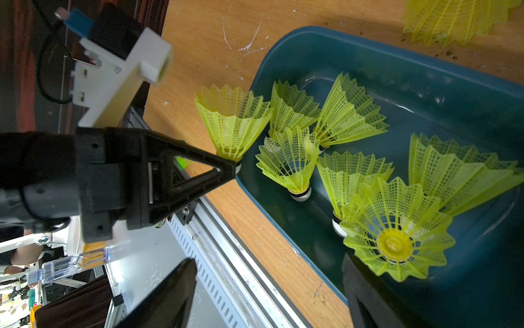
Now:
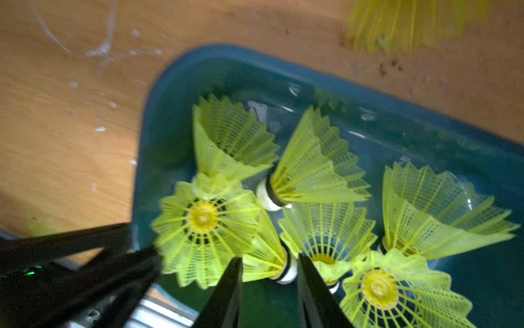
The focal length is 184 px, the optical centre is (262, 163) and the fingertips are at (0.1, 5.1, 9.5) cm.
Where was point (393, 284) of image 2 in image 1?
[408, 243]
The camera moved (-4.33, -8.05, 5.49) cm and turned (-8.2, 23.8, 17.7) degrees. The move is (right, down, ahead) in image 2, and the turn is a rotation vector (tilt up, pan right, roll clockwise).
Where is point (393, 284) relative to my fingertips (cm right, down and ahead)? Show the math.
In image 1: (408, 243)
Lens distortion: small
Without the rotation = (408, 243) rotated by (8.2, -23.8, -17.7) degrees = (317, 174)
Parallax in y = 174 - 284 = -110 px
Pixels from centre = 174 - 163 = 11 px
Depth = (focal length * move down - pixels from centre * move ahead) / parallax = (184 * (-8.05) - 11 * 5.49) / (-110) = (-1481.2 - 60.39) / (-110) = -1541.59 / (-110) = 14.0 cm
Right of the camera ~ 10.0 cm
Down from the camera ~ 8.7 cm
From the fingertips = (right, down, depth) - fingertips = (10.0, 8.7, 14.0) - (0.1, 5.1, 9.5) = (9.9, 3.6, 4.5) cm
Would the fingertips close on that exact spot? no
